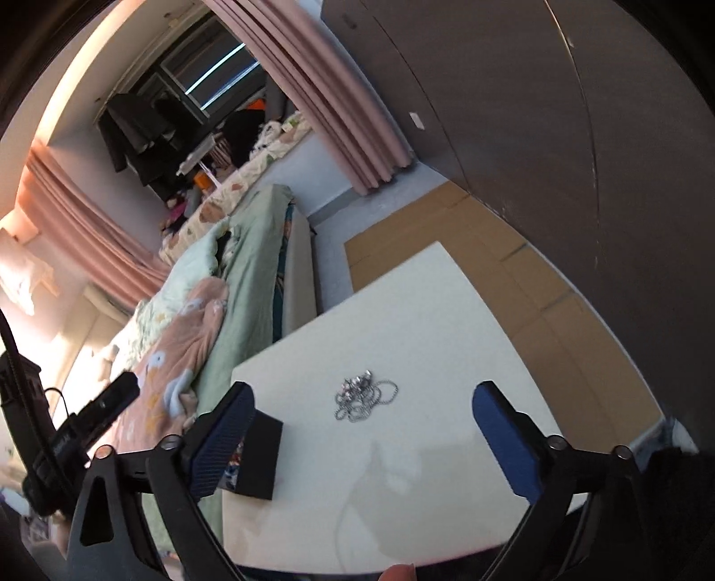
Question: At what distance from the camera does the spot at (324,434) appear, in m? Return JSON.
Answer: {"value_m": 0.300}

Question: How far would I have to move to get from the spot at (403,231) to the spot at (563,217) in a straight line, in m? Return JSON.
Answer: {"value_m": 0.797}

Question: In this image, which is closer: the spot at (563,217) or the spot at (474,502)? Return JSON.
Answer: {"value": "spot at (474,502)"}

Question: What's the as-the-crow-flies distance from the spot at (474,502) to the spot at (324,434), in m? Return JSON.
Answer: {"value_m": 0.189}

